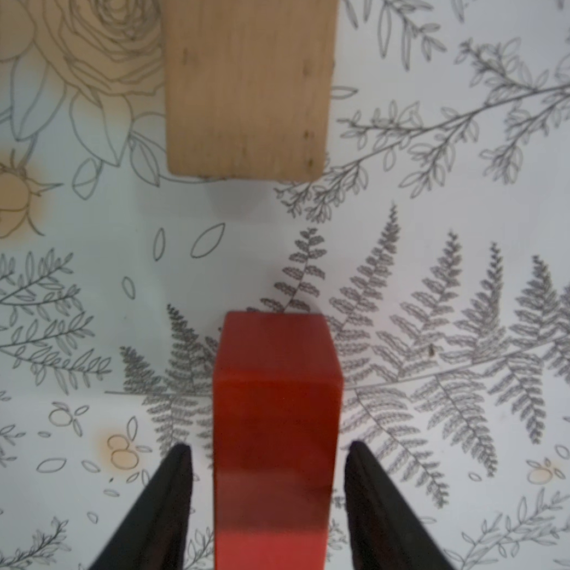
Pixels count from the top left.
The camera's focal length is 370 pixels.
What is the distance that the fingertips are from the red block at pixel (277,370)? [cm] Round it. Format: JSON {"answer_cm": 3}
